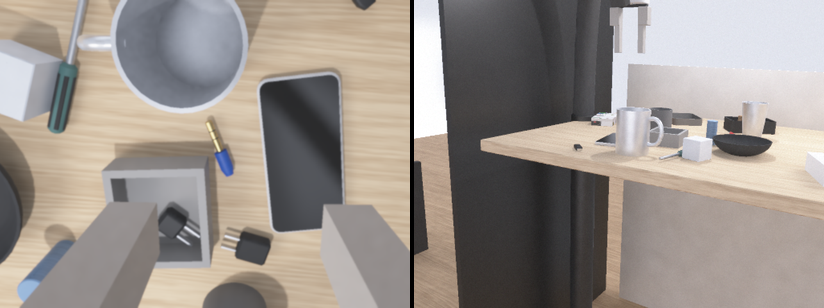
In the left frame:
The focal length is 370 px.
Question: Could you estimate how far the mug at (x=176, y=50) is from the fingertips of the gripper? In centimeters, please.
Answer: roughly 23.9 cm

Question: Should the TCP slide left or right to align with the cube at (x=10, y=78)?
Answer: left

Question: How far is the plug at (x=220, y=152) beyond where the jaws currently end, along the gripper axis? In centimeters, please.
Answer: roughly 22.4 cm

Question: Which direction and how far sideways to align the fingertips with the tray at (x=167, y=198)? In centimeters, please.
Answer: 7.1 cm left

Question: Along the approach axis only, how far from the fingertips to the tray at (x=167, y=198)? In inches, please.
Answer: roughly 9.2 in

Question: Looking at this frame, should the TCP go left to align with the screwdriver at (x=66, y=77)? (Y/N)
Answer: Y

